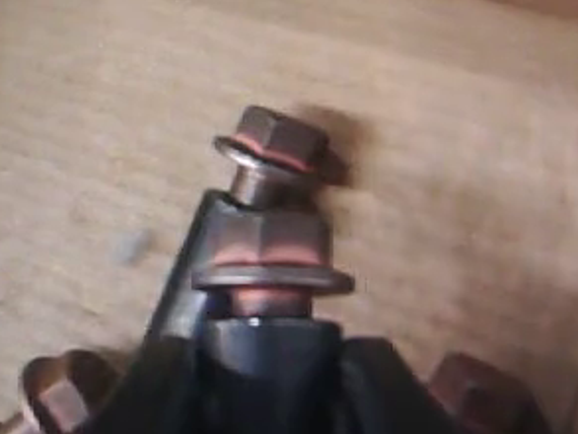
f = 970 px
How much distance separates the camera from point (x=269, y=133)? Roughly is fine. 0.16 metres
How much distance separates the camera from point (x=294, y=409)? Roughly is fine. 0.10 metres
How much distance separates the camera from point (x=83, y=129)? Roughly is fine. 0.19 metres
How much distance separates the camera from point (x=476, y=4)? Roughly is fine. 0.16 metres
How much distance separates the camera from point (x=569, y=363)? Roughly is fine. 0.16 metres
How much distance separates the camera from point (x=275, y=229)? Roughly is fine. 0.11 metres
